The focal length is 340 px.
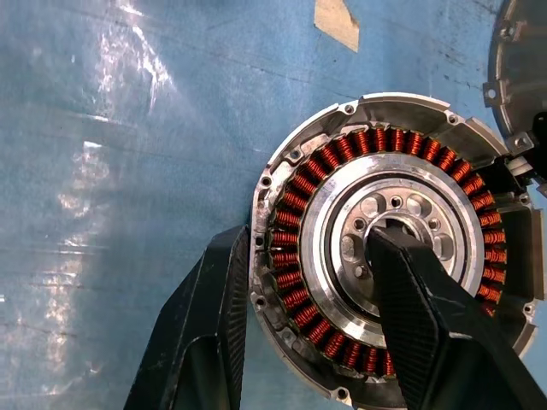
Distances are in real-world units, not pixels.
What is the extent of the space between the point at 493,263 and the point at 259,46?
11.6cm

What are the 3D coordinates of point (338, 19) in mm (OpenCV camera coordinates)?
(30, -84, 147)

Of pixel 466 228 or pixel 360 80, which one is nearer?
pixel 466 228

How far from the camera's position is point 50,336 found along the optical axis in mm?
92

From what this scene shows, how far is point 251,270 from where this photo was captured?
0.346ft

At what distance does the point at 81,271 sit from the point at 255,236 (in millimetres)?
52

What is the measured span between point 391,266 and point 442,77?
0.437 ft

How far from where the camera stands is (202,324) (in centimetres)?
6.2

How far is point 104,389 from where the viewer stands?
0.095 metres

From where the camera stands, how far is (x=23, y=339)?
0.293ft

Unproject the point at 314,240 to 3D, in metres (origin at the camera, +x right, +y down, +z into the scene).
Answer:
(0.014, 0.010, 0.107)

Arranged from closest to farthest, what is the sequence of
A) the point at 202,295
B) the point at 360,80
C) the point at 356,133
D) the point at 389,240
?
the point at 202,295, the point at 389,240, the point at 356,133, the point at 360,80

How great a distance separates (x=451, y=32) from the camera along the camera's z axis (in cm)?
17.9

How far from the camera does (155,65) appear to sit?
0.111m

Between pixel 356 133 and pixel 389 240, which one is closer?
pixel 389 240

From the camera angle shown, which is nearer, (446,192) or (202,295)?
(202,295)

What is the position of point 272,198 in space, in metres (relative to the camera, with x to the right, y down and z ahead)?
(0.001, -0.003, 0.113)

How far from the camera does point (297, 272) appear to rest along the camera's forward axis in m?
0.106

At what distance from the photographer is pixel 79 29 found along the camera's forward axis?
0.336 feet

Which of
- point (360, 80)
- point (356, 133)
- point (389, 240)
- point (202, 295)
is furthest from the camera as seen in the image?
point (360, 80)

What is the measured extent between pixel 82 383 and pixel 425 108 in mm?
136

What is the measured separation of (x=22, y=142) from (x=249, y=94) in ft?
0.240
